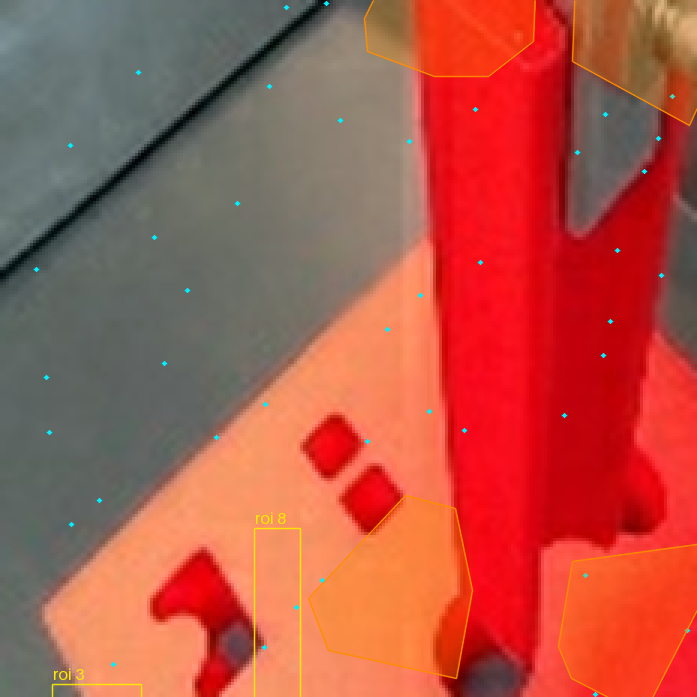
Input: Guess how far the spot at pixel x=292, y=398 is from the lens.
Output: 39.7 centimetres
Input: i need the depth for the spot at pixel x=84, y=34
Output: 52.7 centimetres
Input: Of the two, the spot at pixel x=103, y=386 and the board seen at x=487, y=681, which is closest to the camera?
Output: the board seen at x=487, y=681
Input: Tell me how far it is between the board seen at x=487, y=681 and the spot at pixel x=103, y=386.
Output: 21.6 centimetres
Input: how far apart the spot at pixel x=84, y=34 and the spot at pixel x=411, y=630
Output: 31.1 centimetres
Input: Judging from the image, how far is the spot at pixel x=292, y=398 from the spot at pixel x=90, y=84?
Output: 20.9 centimetres
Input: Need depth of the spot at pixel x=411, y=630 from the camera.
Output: 34.4 centimetres
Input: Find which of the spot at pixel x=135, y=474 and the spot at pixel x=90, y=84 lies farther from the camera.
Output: the spot at pixel x=90, y=84
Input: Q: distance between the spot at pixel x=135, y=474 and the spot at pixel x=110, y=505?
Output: 1.5 centimetres
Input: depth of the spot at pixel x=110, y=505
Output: 45.0 centimetres
